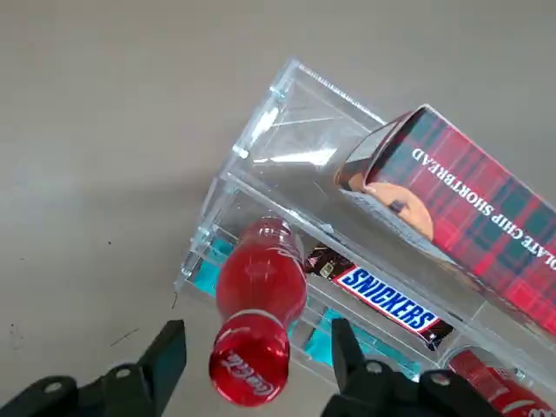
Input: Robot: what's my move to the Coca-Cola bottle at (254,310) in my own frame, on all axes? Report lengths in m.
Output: Relative to the jaws and in their own frame, the Coca-Cola bottle at (254,310) is 0.001 meters to the left, 0.020 meters up and 0.026 meters back.
